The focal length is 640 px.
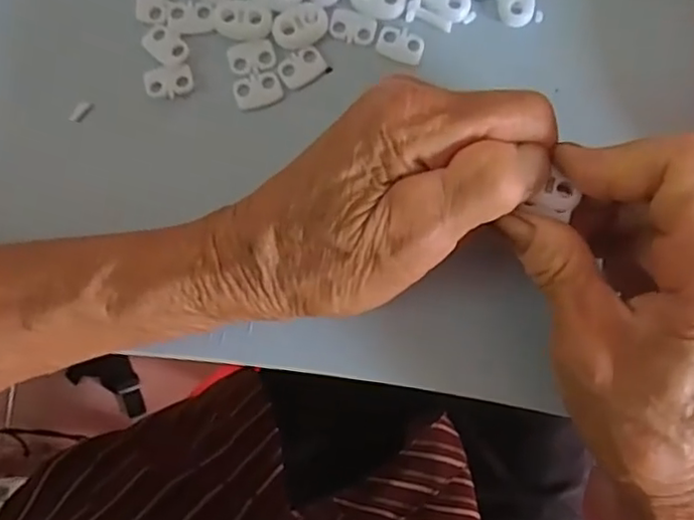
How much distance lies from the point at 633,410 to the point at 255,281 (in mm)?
122

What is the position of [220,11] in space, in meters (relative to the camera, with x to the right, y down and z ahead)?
(-0.047, -0.096, 0.264)

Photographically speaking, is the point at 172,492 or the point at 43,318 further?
the point at 172,492

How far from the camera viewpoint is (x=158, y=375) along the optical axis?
97.7 centimetres

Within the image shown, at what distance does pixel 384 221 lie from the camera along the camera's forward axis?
186 millimetres

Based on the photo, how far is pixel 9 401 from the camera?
3.245ft

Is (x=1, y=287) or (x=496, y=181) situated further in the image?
(x=1, y=287)

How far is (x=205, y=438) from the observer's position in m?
0.396

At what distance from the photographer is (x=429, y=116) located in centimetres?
18.6

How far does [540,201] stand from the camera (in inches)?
7.94

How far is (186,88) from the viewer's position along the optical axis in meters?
0.264

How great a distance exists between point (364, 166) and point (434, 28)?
0.330 ft

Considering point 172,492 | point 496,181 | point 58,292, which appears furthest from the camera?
point 172,492

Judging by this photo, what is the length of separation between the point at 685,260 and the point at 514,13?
0.132m

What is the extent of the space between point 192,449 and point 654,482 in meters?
0.274

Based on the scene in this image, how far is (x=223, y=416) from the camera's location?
0.415 meters

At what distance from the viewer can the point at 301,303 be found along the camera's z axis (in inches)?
8.05

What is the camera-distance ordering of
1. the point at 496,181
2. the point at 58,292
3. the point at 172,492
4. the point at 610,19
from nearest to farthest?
1. the point at 496,181
2. the point at 58,292
3. the point at 610,19
4. the point at 172,492

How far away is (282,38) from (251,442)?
233 mm

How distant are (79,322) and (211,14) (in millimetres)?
129

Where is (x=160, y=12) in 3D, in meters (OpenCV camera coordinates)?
(-0.070, -0.096, 0.267)

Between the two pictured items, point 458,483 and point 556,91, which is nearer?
point 556,91

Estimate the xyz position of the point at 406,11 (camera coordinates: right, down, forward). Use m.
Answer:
(0.025, -0.099, 0.259)
